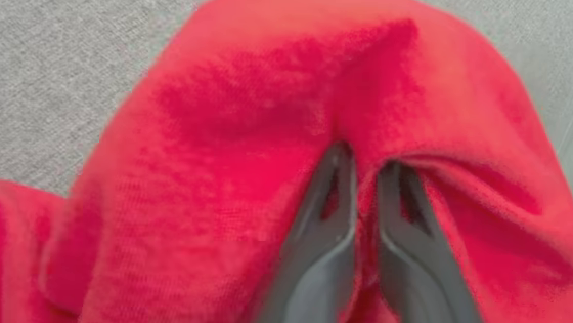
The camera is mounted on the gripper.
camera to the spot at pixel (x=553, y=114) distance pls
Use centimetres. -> 29.8 centimetres from the camera.
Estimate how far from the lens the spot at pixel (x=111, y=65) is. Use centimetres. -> I'd estimate 18.4 centimetres.
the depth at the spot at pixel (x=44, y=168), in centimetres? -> Roughly 16.4 centimetres from the viewpoint.
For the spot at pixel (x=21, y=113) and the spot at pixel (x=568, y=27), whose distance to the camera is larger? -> The spot at pixel (x=568, y=27) is deeper.
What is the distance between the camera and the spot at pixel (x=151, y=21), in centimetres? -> Roughly 19.7 centimetres from the viewpoint.
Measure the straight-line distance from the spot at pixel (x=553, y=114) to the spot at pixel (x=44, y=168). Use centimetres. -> The distance is about 28.0 centimetres.
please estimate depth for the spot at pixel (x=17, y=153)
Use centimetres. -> 16.3 centimetres or so.
